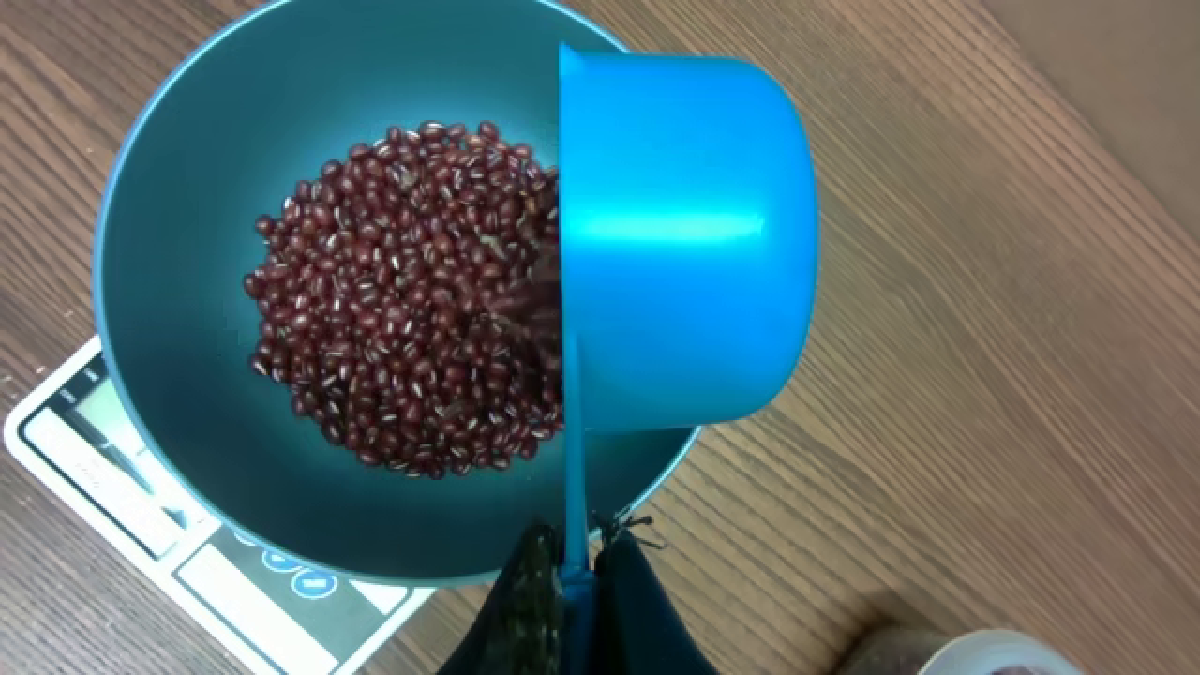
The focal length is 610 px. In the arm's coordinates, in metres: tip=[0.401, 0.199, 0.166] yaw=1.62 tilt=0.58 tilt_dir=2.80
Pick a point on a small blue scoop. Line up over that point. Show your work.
Small blue scoop: at (685, 180)
Where the gripper would land: (513, 468)
Error right in the picture ≈ 0.014 m
Error up in the picture ≈ 0.059 m
Picture right, in the arm's axes = (cos(yaw), sin(yaw)) = (cos(1.62), sin(1.62)) = (-0.049, 0.999)
Picture up, in the arm's axes = (-sin(yaw), cos(yaw)) = (-0.999, -0.049)
Move = error right · picture right + error up · picture up = 0.014 · (-0.049, 0.999) + 0.059 · (-0.999, -0.049) = (-0.060, 0.011) m
New position = tip + move = (0.401, 0.199) + (-0.060, 0.011) = (0.341, 0.210) m
Length of the move = √((-0.060)² + 0.011²) = 0.061 m
Lined up to begin with (within 0.02 m)? 0.061 ≥ 0.02, so no
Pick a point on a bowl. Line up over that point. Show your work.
Bowl: at (327, 68)
Where the gripper would land: (513, 468)
Error right in the picture ≈ -0.062 m
Error up in the picture ≈ 0.125 m
Picture right, in the arm's axes = (cos(yaw), sin(yaw)) = (cos(1.62), sin(1.62)) = (-0.049, 0.999)
Picture up, in the arm's axes = (-sin(yaw), cos(yaw)) = (-0.999, -0.049)
Move = error right · picture right + error up · picture up = -0.062 · (-0.049, 0.999) + 0.125 · (-0.999, -0.049) = (-0.122, -0.068) m
New position = tip + move = (0.401, 0.199) + (-0.122, -0.068) = (0.279, 0.131) m
Length of the move = √((-0.122)² + (-0.068)²) = 0.140 m
Lined up to begin with (within 0.02 m)? 0.140 ≥ 0.02, so no
